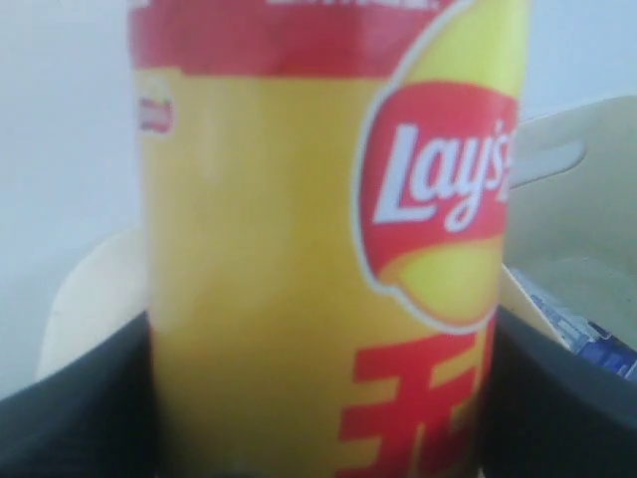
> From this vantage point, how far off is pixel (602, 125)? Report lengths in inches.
10.9 inches
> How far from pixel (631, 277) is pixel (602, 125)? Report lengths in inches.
4.5 inches
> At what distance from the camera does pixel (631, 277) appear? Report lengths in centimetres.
32.9 centimetres
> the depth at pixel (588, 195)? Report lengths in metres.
0.304 metres
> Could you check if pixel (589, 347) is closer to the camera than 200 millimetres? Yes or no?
No
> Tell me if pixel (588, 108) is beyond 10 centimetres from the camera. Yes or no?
Yes
